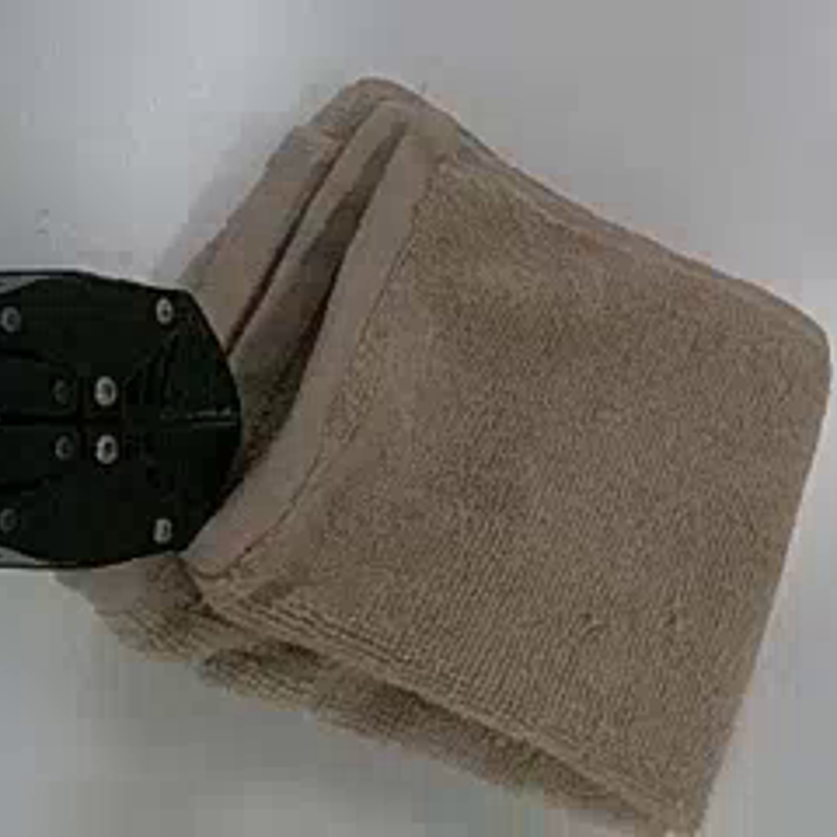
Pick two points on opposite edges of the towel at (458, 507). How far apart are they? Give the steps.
True size ≈ 17.4 cm
Endpoints: (372, 734), (574, 206)
Size in pixels = √((574 - 372)² + (734 - 206)²) = 565 px
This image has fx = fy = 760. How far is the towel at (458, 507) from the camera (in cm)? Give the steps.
Distance = focal length × true size / size in pixels = 760 × 17.4 / 565 = 23.4 cm
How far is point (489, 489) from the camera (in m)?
0.225
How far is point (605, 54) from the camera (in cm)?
33.2
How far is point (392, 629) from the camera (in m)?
0.203
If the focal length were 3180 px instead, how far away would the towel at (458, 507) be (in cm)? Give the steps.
Distance = focal length × true size / size in pixels = 3180 × 17.4 / 565 = 97.9 cm
